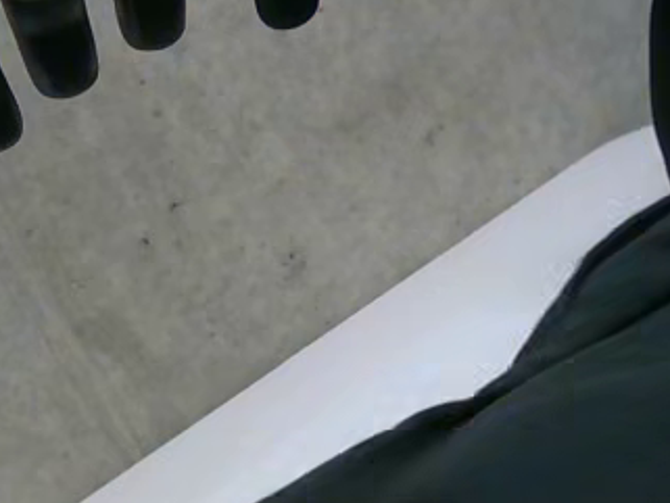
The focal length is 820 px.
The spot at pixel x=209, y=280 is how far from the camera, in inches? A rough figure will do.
28

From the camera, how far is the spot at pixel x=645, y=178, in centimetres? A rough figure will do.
71

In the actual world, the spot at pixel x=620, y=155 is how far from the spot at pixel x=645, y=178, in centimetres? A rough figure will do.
15

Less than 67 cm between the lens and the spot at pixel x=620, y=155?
no

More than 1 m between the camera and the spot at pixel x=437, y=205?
no

